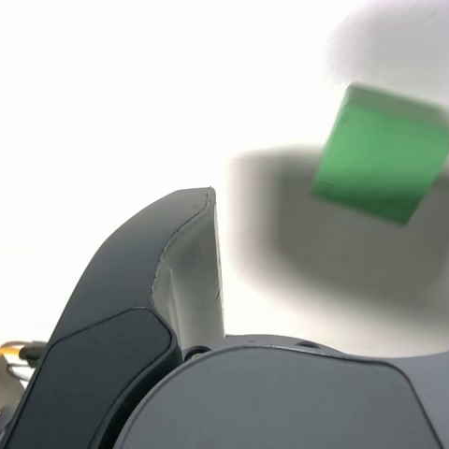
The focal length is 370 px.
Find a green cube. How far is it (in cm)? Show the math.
Location: (389, 144)
Edge pixels: (330, 135), (438, 173)
Size in pixels = √((438 - 330)² + (173 - 135)²) = 114 px
Actual size ≈ 4.1 cm
Depth = focal length × actual size / size in pixels = 370 × 4.1 / 114 = 13.3 cm
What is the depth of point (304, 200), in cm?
19.7
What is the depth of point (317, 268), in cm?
21.6
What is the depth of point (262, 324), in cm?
25.4
